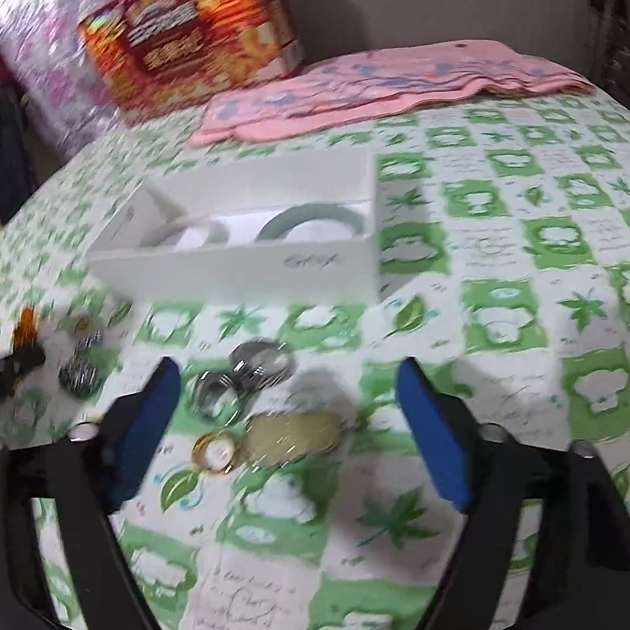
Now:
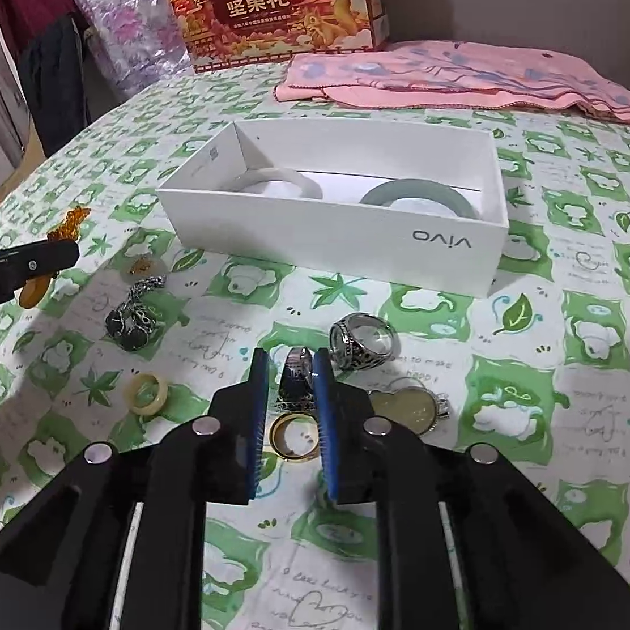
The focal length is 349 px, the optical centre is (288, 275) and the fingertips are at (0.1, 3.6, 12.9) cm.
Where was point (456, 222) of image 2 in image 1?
[324, 243]
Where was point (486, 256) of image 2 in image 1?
[361, 268]
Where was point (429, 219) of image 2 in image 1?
[298, 246]
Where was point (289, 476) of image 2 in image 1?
[210, 488]
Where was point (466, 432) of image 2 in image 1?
[363, 435]
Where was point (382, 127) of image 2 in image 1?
[277, 161]
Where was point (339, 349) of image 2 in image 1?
[238, 374]
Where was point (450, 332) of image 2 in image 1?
[342, 343]
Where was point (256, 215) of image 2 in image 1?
[165, 268]
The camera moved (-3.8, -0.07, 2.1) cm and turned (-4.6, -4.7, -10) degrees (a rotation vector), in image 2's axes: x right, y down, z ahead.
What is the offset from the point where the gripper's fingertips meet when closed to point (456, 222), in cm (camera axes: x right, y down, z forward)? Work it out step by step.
In image 1: (324, 243)
Lens distortion: too large to triangulate
Estimated depth ≈ 12.8 cm
Right of the camera ≈ 6.8 cm
Down from the camera ≈ -2.1 cm
Offset = (right, down, depth) − fingertips = (6.8, -2.1, 12.8) − (0.1, 3.6, 12.9) = (6.7, -5.7, -0.1) cm
Between the fingers? no
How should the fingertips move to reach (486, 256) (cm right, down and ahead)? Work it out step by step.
In image 1: (361, 268)
Lens distortion: too large to triangulate
Estimated depth ≈ 13.3 cm
Right of the camera ≈ 8.6 cm
Down from the camera ≈ -0.8 cm
Offset = (right, down, depth) − fingertips = (8.6, -0.8, 13.3) − (0.1, 3.6, 12.9) = (8.5, -4.4, 0.4) cm
Between the fingers? no
